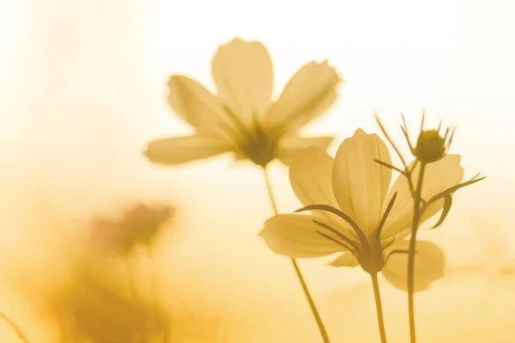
the flower petal at column 361, row 178 camera distance:
321 mm.
Euclidean the white cosmos flower at column 361, row 209–the thin leaf at column 445, row 210:
30 mm.
the flower bud depth (from camera):
299 mm.
the white cosmos flower at column 361, row 209 camera range:
320 mm.
